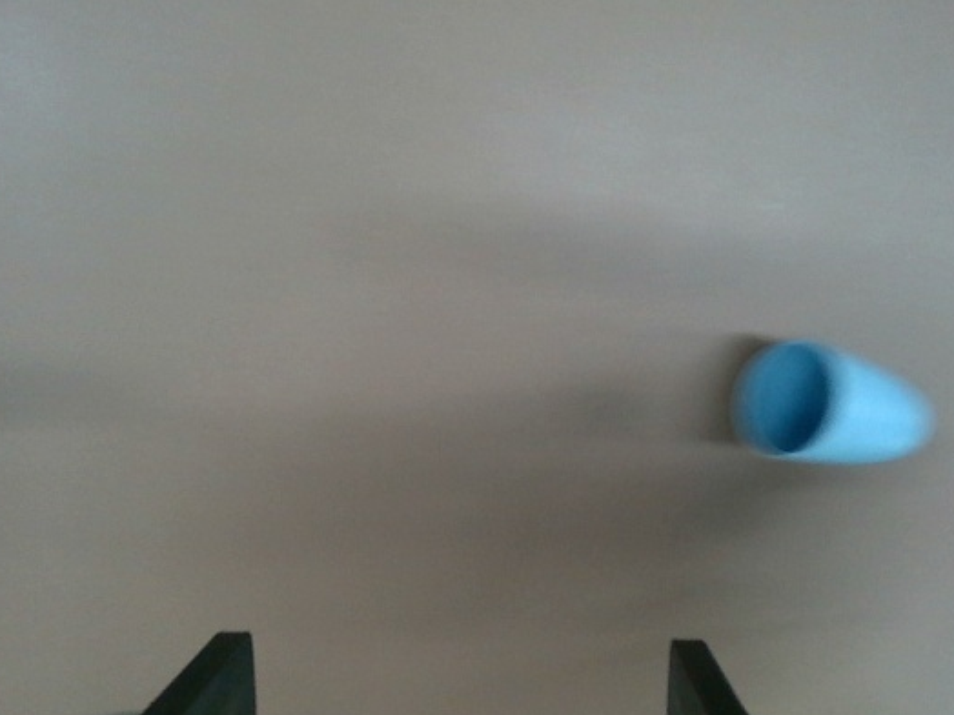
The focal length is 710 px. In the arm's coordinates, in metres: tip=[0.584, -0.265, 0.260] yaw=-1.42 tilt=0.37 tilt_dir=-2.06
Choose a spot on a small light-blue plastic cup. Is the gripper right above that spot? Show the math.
Small light-blue plastic cup: at (814, 402)
Going straight down, the gripper lands at: (350, 391)
Offset right in the picture ≈ 0.308 m
Offset up in the picture ≈ -0.036 m
Picture right, in the arm's axes = (cos(yaw), sin(yaw)) = (cos(-1.42), sin(-1.42)) = (0.150, -0.989)
Picture up, in the arm's axes = (-sin(yaw), cos(yaw)) = (0.989, 0.150)
Move = offset right × picture right + offset up × picture up = 0.308 × (0.150, -0.989) + (-0.036) × (0.989, 0.150) = (0.011, -0.310) m
New position = tip + move = (0.584, -0.265) + (0.011, -0.310) = (0.595, -0.575) m
Distance to move = √(0.011² + (-0.310)²) = 0.310 m
Lined up (within 0.02 m)? 0.310 ≥ 0.02, so no
